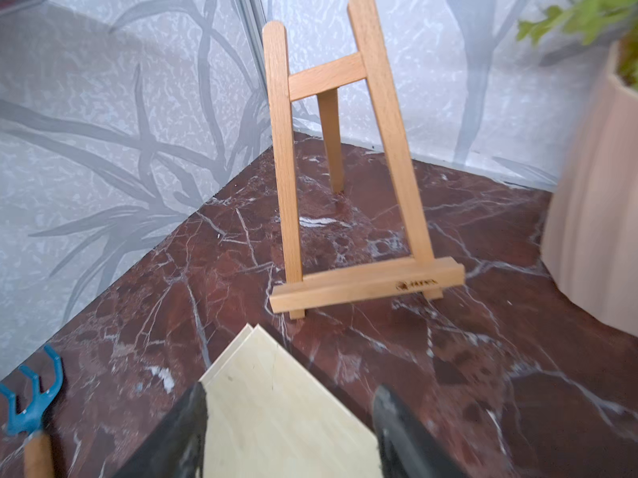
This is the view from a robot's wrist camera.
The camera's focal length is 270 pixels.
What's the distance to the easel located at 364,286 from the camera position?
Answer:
278 mm
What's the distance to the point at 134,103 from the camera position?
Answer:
412 mm
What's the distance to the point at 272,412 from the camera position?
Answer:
263 mm
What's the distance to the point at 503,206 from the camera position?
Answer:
379 mm
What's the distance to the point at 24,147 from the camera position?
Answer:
326 mm
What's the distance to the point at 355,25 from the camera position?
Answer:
221 mm
